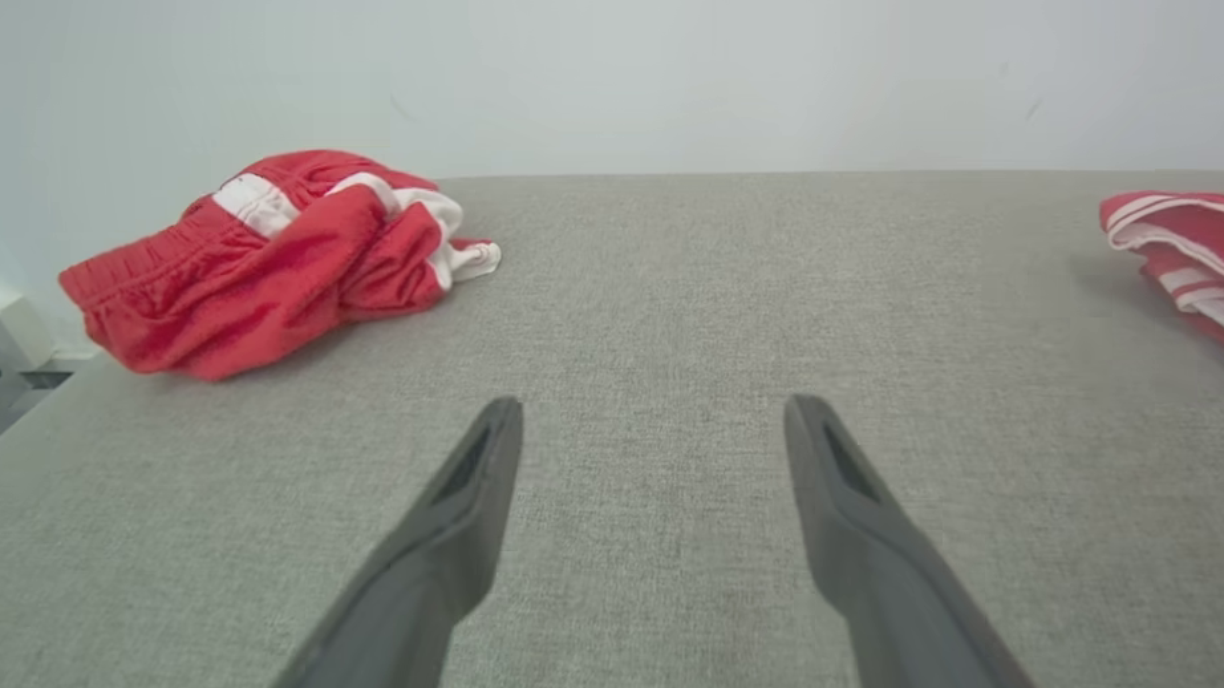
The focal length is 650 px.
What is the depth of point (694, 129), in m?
0.584
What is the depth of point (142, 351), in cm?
26.3
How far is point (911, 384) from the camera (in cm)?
23.7
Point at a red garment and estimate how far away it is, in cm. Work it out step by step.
Pixel: (311, 249)
Opposite edges: (84, 324), (448, 198)
Apparent span = sqrt((448 - 84)^2 + (324 - 198)^2) = 385 px
Real span: about 15.7 cm
Depth = focal length * real span / apparent span = 650 * 15.7 / 385 = 26.5 cm
